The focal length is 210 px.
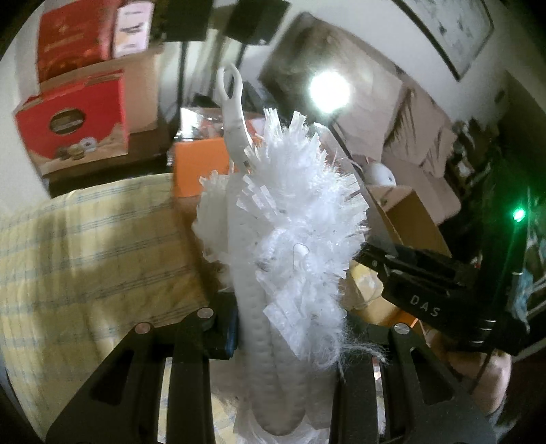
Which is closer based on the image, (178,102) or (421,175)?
(178,102)

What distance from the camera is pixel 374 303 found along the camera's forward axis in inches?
8.86

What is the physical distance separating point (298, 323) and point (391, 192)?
45.5cm

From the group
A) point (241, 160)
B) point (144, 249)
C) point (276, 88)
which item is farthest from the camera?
point (276, 88)

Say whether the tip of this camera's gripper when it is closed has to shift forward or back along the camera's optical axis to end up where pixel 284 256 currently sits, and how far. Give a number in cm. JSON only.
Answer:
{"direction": "back", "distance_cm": 5.1}

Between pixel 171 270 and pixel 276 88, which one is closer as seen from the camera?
pixel 171 270

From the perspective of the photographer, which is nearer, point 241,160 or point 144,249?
point 241,160

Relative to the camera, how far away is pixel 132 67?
34.0 cm

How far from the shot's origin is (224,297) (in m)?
0.086

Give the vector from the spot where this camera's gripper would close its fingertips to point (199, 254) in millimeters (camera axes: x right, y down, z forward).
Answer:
(-89, 7, 118)

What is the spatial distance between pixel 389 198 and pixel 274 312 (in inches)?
18.81

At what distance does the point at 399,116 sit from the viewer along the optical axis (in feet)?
3.310

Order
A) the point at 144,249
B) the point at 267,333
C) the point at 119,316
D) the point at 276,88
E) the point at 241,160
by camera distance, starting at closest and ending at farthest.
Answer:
the point at 267,333 < the point at 241,160 < the point at 119,316 < the point at 144,249 < the point at 276,88

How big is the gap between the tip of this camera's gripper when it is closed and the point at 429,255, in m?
0.150

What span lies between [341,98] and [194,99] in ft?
2.006

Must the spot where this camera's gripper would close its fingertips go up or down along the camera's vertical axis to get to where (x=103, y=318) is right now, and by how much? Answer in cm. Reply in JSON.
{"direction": "down", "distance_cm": 7.5}

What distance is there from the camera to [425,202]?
106.3cm

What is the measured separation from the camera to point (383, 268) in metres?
0.128

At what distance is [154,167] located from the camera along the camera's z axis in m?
0.540

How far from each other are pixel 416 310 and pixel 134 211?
31.1 centimetres

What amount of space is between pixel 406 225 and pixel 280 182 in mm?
531

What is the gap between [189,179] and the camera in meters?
0.255

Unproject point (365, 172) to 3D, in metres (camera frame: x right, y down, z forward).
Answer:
(0.374, -0.191, 0.770)

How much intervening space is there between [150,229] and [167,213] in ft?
0.105

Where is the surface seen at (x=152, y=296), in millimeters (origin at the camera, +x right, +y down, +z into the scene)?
(-135, 86, 202)

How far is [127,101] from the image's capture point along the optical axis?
415mm

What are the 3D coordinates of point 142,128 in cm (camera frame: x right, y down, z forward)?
(-40.6, -28.8, 53.0)
